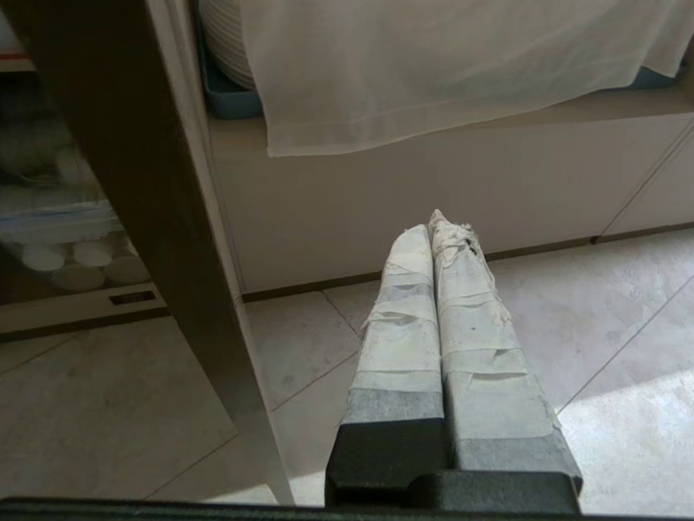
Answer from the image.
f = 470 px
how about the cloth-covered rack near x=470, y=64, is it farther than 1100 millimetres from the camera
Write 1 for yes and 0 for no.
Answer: 0
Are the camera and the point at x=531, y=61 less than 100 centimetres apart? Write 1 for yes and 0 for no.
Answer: 1
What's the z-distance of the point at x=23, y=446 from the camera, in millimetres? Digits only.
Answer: 817
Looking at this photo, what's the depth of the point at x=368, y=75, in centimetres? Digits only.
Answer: 61.4
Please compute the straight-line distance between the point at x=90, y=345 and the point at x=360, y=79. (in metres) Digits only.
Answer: 0.711
